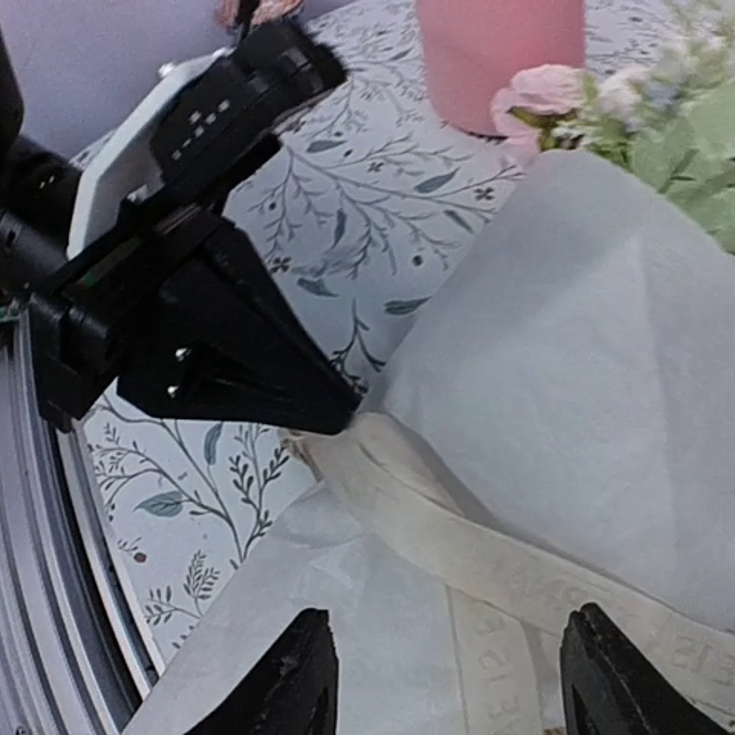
### How should the gripper move sideways to line up with the cream ribbon located at (506,582): to the left or to the right?
right

### Holding the gripper in place, does the pink vase located at (478,42) have to shift left to align with it horizontally? (Y/N)
Y

### Which vertical direction in the image should the gripper move in to avoid contact with the pink vase located at (478,42)?
down

### When the cream ribbon located at (506,582) is moved over to the pink vase located at (478,42), does it end up farther from the camera or closer to it?
farther

### Within the camera frame, is the cream ribbon located at (506,582) situated up or down from the pink vase located at (478,42)?
down

